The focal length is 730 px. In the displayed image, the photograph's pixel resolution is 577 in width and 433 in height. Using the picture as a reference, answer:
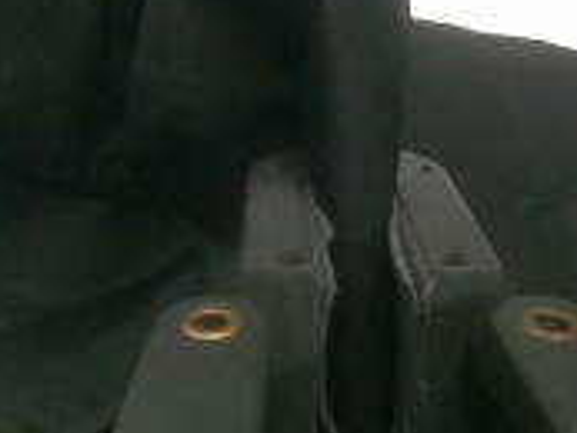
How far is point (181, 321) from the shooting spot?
7.3 cm

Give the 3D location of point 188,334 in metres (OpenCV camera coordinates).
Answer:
(-0.010, 0.011, 0.071)

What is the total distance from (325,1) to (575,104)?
0.527 ft

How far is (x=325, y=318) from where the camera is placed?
0.274 ft

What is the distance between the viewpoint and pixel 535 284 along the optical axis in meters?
0.191

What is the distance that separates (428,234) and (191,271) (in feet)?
0.283

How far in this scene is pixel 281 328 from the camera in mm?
80

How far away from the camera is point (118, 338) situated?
15.4 centimetres

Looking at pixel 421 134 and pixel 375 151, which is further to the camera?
pixel 421 134

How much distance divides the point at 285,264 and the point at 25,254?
98mm

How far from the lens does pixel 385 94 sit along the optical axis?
94mm

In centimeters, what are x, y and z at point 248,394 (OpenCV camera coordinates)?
(-0.3, 1.5, 6.3)

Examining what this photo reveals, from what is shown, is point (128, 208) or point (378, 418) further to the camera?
point (128, 208)

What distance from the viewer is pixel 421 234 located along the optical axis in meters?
0.087

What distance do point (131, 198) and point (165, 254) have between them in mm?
15

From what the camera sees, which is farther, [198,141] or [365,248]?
[198,141]

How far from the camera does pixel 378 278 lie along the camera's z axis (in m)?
0.093
